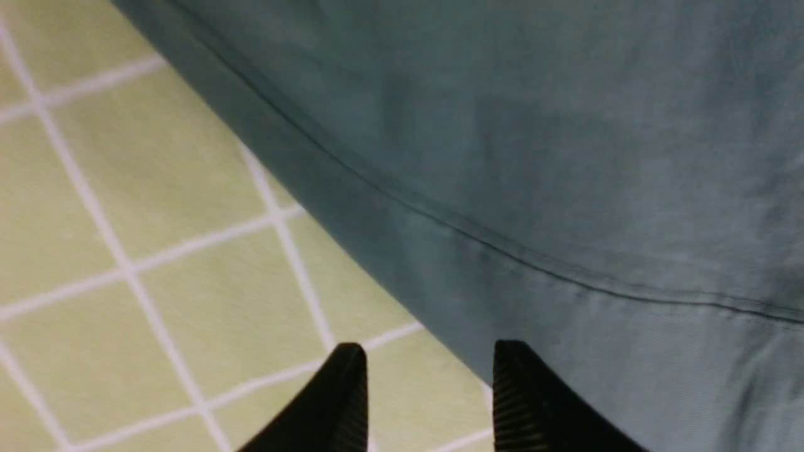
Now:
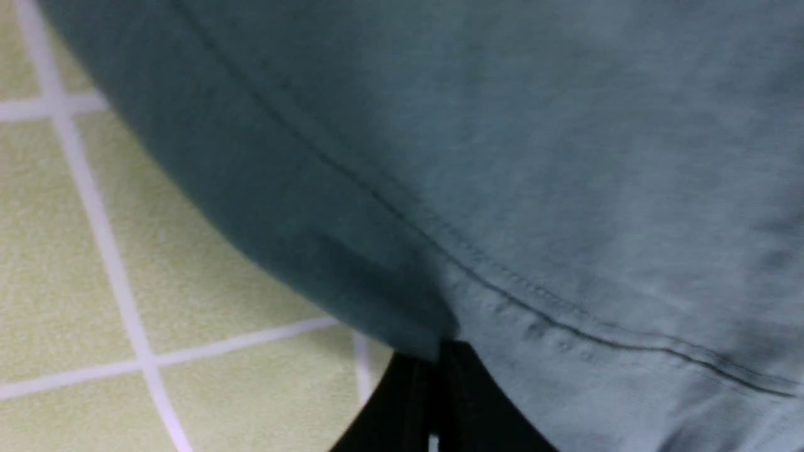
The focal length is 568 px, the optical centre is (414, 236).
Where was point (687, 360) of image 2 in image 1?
[736, 311]
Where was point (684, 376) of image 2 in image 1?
[739, 325]
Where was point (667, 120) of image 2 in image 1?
[644, 144]
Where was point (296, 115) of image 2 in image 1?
[410, 201]
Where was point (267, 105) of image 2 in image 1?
[393, 199]
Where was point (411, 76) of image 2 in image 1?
[467, 163]
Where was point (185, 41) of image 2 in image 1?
[347, 178]
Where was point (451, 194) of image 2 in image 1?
[511, 225]
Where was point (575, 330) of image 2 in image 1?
[632, 300]
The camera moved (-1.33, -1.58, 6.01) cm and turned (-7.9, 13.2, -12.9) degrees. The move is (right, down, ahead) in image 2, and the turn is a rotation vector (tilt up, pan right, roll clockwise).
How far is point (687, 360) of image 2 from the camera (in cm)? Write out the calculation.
Same point in image 1: (736, 311)
Lens distortion: small
With the camera's turn undone = (736, 311) rotated by (7.9, -13.2, 12.9) degrees = (565, 278)
Disparity in x = 565 − 687 = -122 px
Pixels from centre = 565 − 414 = 151 px
Depth = (focal length × move right − pixels from centre × move ahead) / disparity = (568 × (-1.33) − 151 × 6.01) / (-122) = (-755.44 − 907.51) / (-122) = -1662.95 / (-122) = 13.6 cm
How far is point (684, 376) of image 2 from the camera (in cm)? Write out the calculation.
Same point in image 1: (739, 325)
Lens distortion: small
With the camera's turn undone = (739, 325) rotated by (7.9, -13.2, 12.9) degrees = (564, 291)
Disparity in x = 564 − 684 = -120 px
Pixels from centre = 564 − 414 = 150 px
Depth = (focal length × move right − pixels from centre × move ahead) / disparity = (568 × (-1.33) − 150 × 6.01) / (-120) = (-755.44 − 901.5) / (-120) = -1656.94 / (-120) = 13.8 cm
